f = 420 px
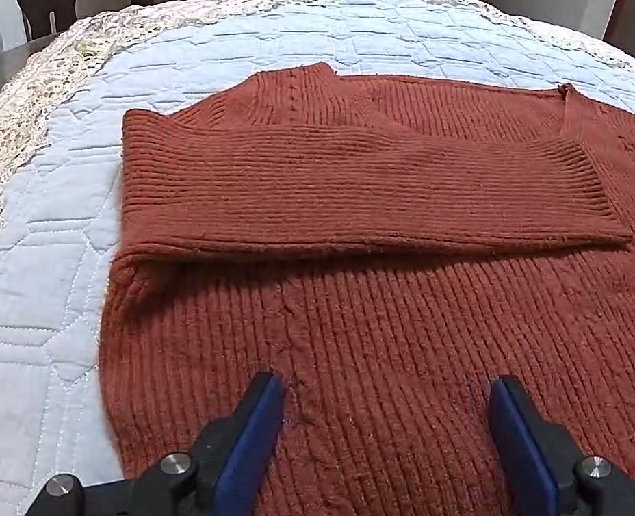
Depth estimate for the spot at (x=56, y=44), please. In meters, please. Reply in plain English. That's 0.402 m.
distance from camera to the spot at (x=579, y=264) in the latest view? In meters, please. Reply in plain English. Roughly 0.152 m from the viewpoint.
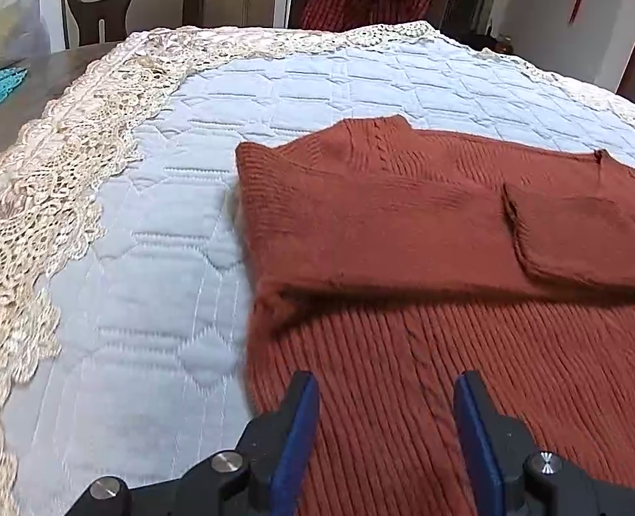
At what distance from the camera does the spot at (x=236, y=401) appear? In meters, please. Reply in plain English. About 0.148 m.
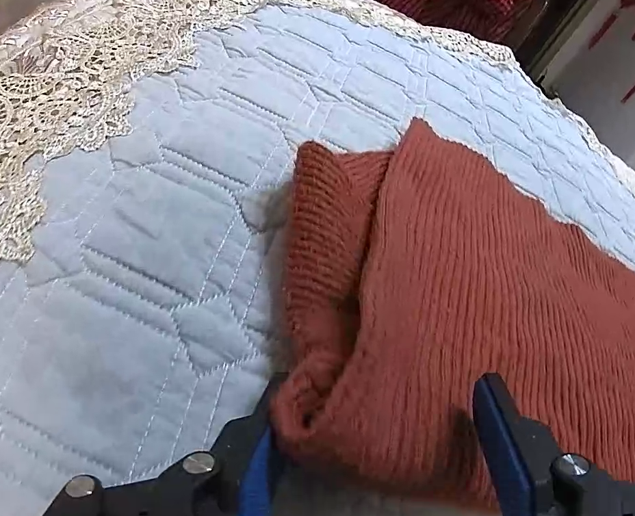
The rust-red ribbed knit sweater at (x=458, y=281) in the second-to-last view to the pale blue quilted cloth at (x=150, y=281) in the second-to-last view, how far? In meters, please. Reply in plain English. Approximately 0.141 m.
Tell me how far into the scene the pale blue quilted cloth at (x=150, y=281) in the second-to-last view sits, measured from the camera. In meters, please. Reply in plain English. Close to 0.187 m.
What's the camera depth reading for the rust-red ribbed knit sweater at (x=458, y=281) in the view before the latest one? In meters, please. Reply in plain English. Its depth is about 0.180 m.
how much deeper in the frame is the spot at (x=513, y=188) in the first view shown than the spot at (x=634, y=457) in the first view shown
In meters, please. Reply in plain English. 0.091 m.
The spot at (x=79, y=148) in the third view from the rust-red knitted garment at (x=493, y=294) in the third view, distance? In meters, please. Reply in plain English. Around 0.183 m.
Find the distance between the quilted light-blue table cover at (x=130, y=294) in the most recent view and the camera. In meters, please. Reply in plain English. Around 0.126 m.
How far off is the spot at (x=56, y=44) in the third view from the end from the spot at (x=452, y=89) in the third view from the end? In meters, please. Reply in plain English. Looks like 0.471 m.
